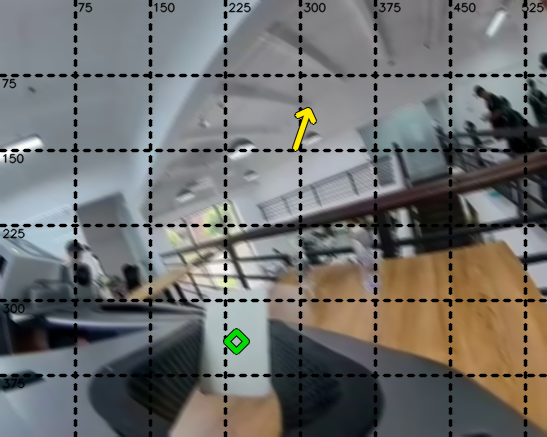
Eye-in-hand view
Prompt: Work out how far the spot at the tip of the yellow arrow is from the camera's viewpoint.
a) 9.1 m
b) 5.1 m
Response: b

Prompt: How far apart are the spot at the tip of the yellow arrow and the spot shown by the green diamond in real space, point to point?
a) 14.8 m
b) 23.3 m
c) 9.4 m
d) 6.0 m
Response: d

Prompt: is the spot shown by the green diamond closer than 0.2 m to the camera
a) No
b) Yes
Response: b

